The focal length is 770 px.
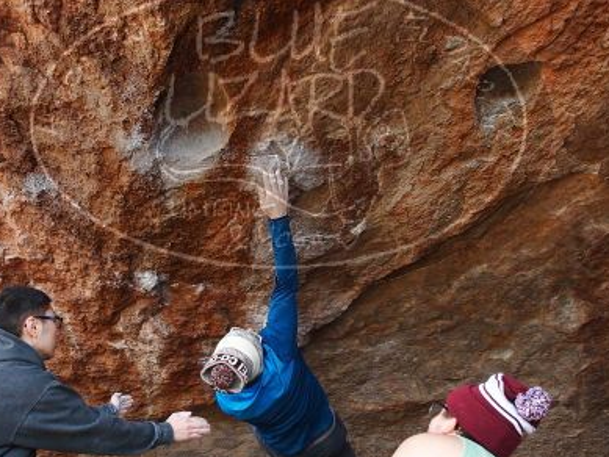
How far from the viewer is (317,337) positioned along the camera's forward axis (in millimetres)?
3238

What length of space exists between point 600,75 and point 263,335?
139 cm

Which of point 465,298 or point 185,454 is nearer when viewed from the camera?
point 465,298

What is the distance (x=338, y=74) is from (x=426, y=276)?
0.94 metres

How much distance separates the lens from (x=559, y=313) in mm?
3125

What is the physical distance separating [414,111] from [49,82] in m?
1.20

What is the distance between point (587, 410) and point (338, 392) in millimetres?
1098

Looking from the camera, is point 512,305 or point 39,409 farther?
point 512,305

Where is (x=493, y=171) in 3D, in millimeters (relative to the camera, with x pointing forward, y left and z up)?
(2734, -656, 194)

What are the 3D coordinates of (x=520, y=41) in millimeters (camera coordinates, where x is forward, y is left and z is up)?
(2459, -663, 571)

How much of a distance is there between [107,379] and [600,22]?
2349mm

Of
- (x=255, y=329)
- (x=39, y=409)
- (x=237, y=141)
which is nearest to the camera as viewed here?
(x=39, y=409)

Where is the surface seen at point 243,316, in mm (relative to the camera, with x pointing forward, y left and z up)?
(3140, 251, -365)

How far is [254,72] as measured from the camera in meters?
2.51

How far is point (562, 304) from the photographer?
3.10m

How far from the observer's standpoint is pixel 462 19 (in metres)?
2.44

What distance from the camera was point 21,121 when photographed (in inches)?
104

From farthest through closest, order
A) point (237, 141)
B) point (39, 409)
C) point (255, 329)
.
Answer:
point (255, 329) > point (237, 141) > point (39, 409)

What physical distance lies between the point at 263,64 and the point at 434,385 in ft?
5.47

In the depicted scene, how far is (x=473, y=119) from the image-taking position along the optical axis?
2.64 m

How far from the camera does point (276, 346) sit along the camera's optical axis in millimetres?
2701

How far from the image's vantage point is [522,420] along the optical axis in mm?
1699

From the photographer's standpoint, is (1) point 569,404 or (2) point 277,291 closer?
(2) point 277,291
